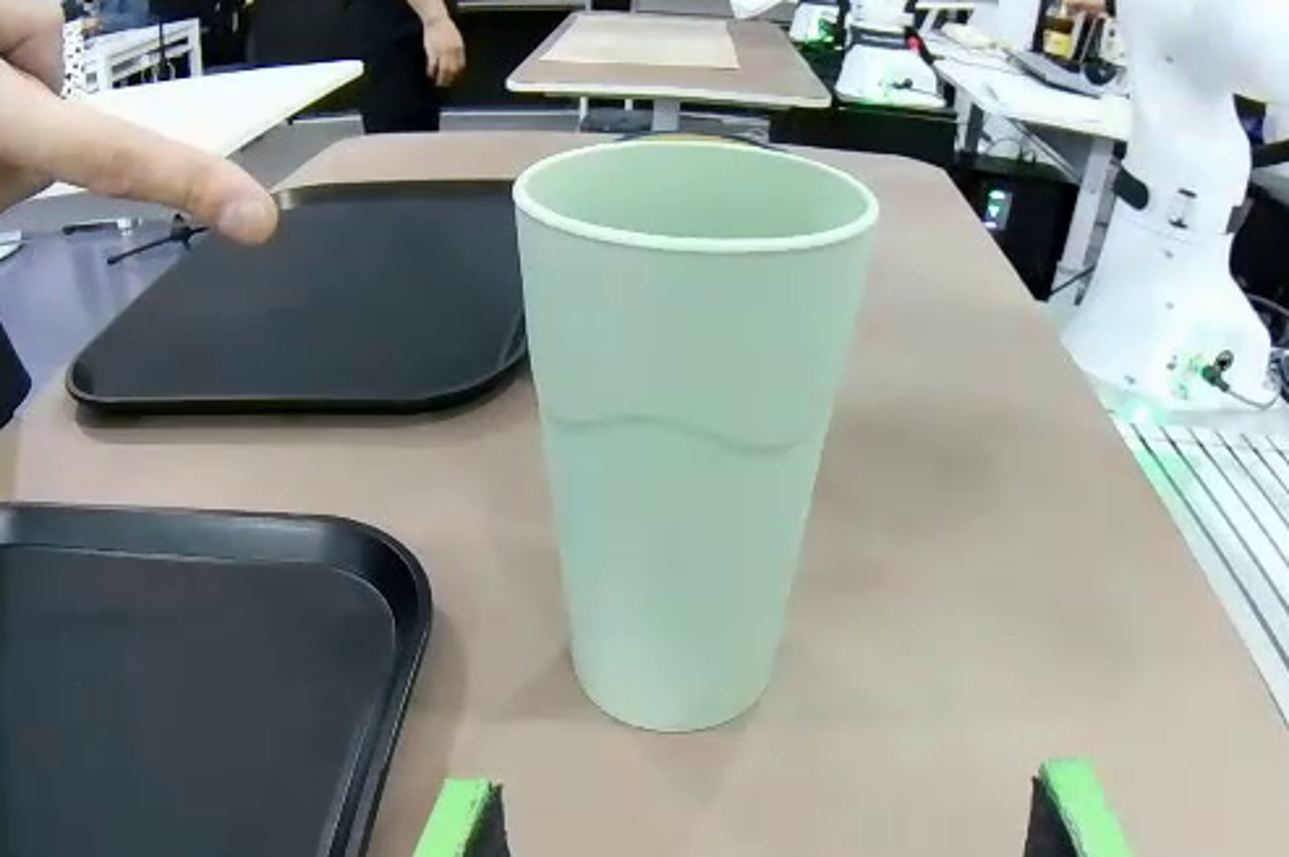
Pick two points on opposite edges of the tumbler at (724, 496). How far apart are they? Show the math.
Real span ≈ 17.0 cm
Endpoints: (689, 139), (746, 708)
Span in pixels = √((746 − 689)² + (708 − 139)²) = 572 px
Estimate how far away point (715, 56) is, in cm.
189.4
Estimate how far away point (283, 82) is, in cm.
110.8
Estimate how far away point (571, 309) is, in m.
0.199
